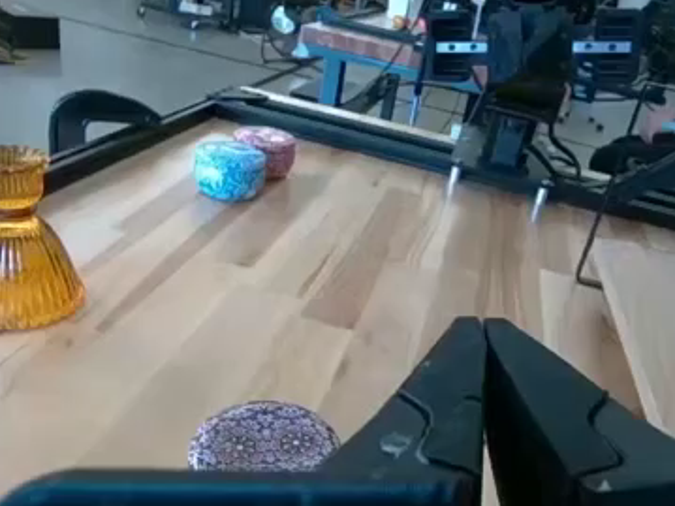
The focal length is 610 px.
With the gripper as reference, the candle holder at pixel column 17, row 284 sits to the left.
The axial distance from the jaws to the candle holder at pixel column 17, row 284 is 21.2cm.
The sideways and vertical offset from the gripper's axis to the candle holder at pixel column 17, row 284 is 23.8cm left and 7.6cm down.
